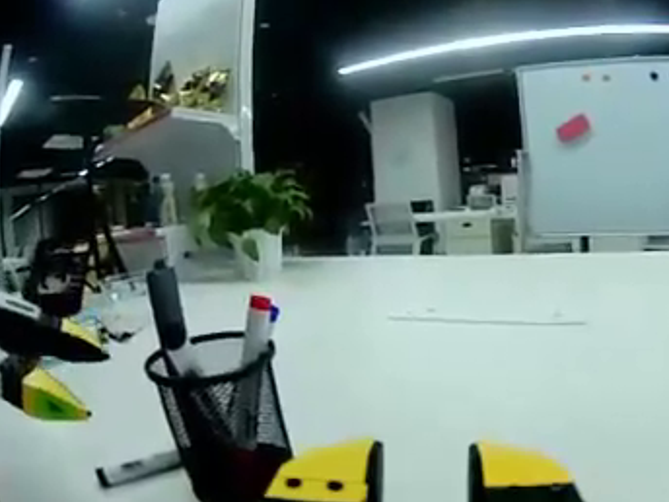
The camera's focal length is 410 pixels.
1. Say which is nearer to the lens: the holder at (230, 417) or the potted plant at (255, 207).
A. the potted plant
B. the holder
B
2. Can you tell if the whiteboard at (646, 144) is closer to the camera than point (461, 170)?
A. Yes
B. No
A
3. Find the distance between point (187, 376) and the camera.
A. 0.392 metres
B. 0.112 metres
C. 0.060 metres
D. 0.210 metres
D
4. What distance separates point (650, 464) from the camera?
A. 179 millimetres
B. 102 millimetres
A
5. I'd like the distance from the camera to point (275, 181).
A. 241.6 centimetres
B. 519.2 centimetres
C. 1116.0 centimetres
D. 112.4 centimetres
D
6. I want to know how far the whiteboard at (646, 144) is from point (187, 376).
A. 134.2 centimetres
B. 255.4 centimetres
A
